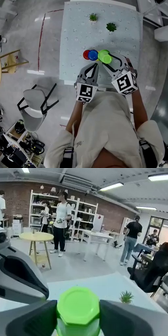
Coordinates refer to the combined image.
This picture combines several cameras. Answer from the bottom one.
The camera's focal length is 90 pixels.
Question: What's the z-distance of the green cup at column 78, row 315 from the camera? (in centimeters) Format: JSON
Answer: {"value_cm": 8}

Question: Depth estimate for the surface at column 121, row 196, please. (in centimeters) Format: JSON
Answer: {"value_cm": 425}

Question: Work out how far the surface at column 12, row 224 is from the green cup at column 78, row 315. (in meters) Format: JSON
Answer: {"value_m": 4.91}

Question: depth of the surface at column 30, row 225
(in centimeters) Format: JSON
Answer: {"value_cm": 343}

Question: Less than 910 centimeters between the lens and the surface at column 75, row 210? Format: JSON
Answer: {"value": true}

